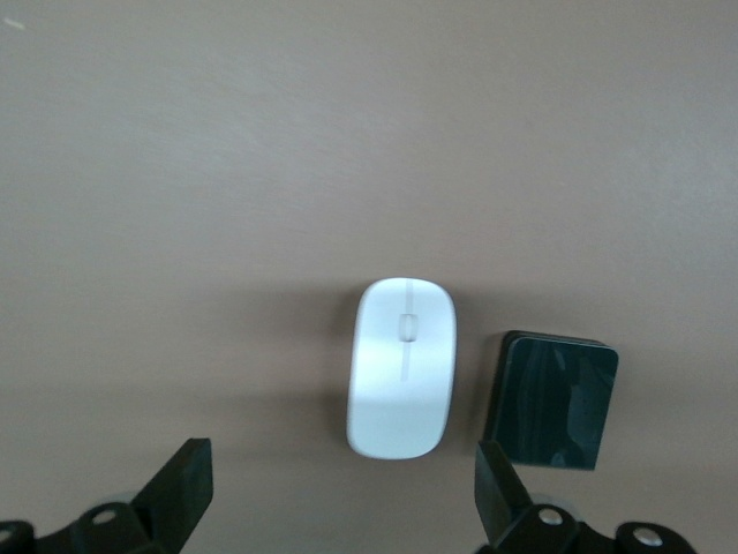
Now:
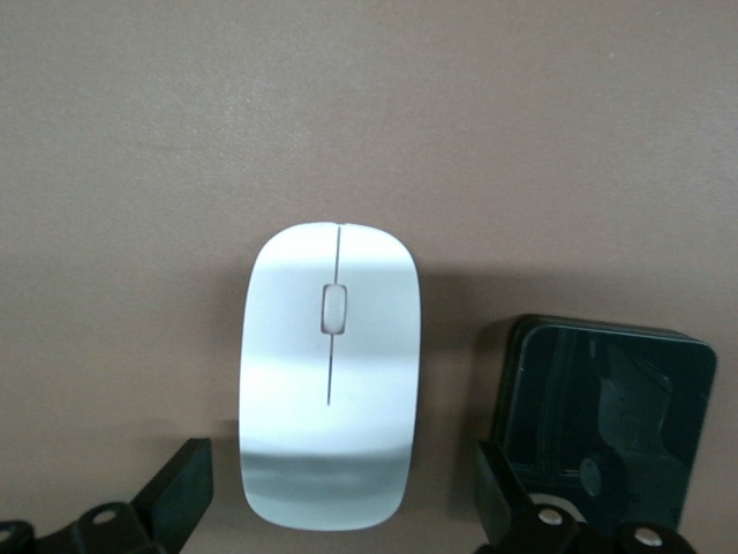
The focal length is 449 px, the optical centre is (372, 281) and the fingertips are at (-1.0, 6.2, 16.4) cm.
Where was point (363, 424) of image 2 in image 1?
[422, 392]
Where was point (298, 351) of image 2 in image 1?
[387, 350]
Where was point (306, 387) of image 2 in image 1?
[391, 370]
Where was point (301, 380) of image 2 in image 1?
[388, 366]
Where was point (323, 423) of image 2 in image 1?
[399, 392]
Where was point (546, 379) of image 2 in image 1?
[524, 367]
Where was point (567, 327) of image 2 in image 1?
[537, 338]
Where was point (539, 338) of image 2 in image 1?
[521, 344]
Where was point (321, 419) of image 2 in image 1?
[398, 389]
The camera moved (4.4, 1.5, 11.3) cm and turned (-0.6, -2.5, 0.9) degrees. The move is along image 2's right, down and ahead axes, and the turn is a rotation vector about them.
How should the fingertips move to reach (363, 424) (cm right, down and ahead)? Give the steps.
In image 1: (422, 392)
Lens distortion: small
Without the rotation = (422, 392) rotated by (0.6, 2.5, -0.9) degrees = (444, 387)
Shift in x = 444 - 363 = 81 px
Pixels from centre = 444 - 372 = 72 px
Depth = (focal length * move right - pixels from centre * move ahead) / shift = (449 * 4.4 - 72 * 11.3) / 81 = (1975.6 - 813.6) / 81 = 1162 / 81 = 14.3 cm
Right of the camera = (x - centre x) * depth / focal length = (363 - 372) * 14.3 / 449 = -0.3 cm
Down from the camera = (y - centre y) * depth / focal length = (424 - 281) * 14.3 / 449 = 4.6 cm
From the fingertips = (right, down, depth) - fingertips = (-0.3, 4.6, 14.3) - (-1.0, 6.2, 16.4) = (0.7, -1.6, -2.1) cm
Between the fingers? maybe
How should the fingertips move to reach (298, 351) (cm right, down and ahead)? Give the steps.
In image 1: (387, 350)
Lens distortion: small
Without the rotation = (387, 350) rotated by (0.6, 2.5, -0.9) degrees = (408, 345)
Shift in x = 408 - 298 = 110 px
Pixels from centre = 408 - 372 = 36 px
Depth = (focal length * move right - pixels from centre * move ahead) / shift = (449 * 4.4 - 36 * 11.3) / 110 = (1975.6 - 406.8) / 110 = 1568.8 / 110 = 14.3 cm
Right of the camera = (x - centre x) * depth / focal length = (298 - 372) * 14.3 / 449 = -2.4 cm
Down from the camera = (y - centre y) * depth / focal length = (351 - 281) * 14.3 / 449 = 2.2 cm
From the fingertips = (right, down, depth) - fingertips = (-2.4, 2.2, 14.3) - (-1.0, 6.2, 16.4) = (-1.4, -4.0, -2.1) cm
Between the fingers? no
